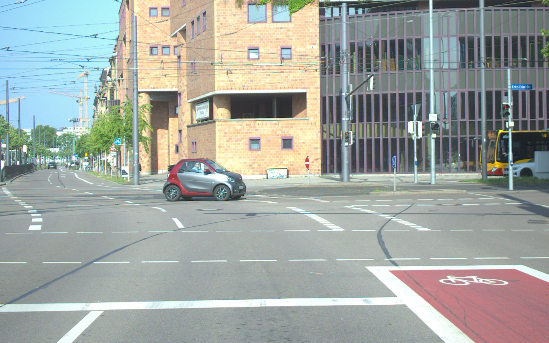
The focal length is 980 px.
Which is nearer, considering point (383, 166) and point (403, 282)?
point (403, 282)

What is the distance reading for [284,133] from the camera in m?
72.3

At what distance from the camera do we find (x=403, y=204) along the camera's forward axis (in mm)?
29660

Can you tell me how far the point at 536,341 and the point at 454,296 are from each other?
2.57 m

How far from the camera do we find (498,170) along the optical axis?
187 feet

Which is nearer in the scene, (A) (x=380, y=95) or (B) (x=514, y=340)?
(B) (x=514, y=340)

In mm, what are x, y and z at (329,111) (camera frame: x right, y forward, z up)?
(4215, 72587, 4200)

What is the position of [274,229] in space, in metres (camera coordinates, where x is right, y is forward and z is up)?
(0.03, 20.41, -1.28)

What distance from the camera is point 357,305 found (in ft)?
32.5

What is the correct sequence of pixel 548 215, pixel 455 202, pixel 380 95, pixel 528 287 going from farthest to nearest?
pixel 380 95, pixel 455 202, pixel 548 215, pixel 528 287

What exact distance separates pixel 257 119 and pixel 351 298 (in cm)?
6216

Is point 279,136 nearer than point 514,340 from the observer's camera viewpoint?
No

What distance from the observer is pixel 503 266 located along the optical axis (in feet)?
44.8

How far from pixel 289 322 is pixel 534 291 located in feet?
11.5

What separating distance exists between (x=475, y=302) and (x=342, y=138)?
204 feet

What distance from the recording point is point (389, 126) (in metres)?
70.3

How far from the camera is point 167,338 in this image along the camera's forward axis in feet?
26.8

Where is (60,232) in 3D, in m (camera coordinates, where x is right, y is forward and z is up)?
(-4.26, 19.68, -1.29)

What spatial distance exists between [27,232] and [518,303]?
12.0 meters

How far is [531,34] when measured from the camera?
6854 cm

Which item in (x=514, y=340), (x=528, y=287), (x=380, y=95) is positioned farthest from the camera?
(x=380, y=95)

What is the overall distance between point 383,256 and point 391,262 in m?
0.92

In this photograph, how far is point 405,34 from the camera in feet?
229
